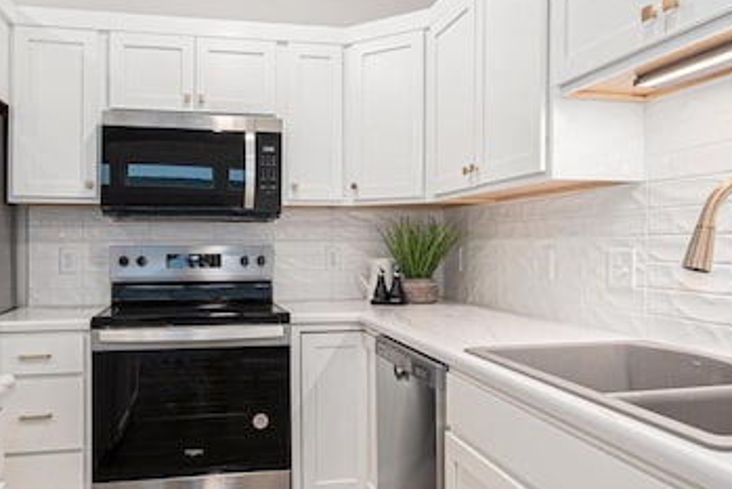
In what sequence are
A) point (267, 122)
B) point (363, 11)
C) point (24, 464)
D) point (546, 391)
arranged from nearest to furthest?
point (546, 391), point (24, 464), point (267, 122), point (363, 11)

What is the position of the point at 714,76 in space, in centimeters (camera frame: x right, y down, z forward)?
(88, -42, 167)

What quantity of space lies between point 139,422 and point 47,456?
14.6 inches

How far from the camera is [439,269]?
3.47 metres

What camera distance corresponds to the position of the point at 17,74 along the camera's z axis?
262 centimetres

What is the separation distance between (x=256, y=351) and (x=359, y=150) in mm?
1077

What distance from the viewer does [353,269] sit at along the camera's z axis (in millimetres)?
3316

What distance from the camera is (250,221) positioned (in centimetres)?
314

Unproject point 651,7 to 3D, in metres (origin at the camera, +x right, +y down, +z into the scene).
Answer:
(0.61, -0.51, 1.41)

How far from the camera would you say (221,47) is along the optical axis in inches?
113

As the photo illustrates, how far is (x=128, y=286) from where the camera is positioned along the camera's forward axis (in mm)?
2964

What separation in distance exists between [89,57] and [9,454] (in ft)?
5.48

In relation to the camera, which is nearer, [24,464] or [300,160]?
[24,464]

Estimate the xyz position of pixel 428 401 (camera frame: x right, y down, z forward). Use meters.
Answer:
(0.18, 0.46, 1.88)

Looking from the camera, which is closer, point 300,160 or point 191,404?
point 191,404

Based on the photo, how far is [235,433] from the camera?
2.53m

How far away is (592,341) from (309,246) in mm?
1690

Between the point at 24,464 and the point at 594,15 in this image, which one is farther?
the point at 24,464

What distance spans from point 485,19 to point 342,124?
0.95m

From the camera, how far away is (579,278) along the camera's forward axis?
2232mm

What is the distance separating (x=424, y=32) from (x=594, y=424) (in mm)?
2154

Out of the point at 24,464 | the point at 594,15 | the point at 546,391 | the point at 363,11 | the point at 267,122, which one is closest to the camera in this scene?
the point at 546,391

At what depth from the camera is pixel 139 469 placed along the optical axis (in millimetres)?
2431
